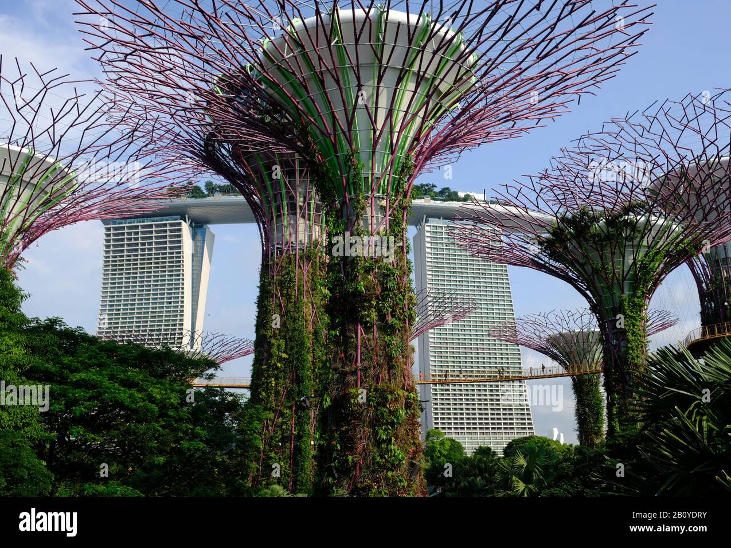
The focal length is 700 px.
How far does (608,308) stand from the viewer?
2331 cm

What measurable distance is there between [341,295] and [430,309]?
2932cm

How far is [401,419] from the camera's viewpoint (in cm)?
1260

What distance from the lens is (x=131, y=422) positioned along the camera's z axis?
54.5 feet

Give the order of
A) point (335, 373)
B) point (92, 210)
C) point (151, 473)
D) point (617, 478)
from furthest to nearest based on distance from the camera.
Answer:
point (92, 210) > point (151, 473) > point (335, 373) > point (617, 478)

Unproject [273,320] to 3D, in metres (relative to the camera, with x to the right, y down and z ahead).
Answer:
(-2.90, 1.46, 22.24)

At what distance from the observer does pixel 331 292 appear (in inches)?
540

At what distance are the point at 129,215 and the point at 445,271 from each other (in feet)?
187

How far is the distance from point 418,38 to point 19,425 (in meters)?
10.8

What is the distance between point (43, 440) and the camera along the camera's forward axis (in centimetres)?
1514

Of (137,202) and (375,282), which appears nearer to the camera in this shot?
(375,282)

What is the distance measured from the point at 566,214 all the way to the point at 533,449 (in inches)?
368

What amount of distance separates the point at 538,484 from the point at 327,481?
23.5 feet

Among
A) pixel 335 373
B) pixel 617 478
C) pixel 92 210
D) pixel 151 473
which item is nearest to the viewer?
pixel 617 478

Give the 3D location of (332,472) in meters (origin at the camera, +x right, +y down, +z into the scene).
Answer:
(-0.58, 3.51, 12.48)

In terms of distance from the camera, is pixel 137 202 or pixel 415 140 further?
pixel 137 202

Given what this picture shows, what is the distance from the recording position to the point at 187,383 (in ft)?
67.8

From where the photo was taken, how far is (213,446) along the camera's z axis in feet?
60.7

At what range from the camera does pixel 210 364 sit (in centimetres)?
2253

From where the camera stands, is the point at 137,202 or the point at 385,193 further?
the point at 137,202

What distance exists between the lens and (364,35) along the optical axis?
14.8 metres

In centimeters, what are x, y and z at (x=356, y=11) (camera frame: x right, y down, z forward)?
(-18, -562, 1509)

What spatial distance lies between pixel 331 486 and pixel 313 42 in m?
8.61
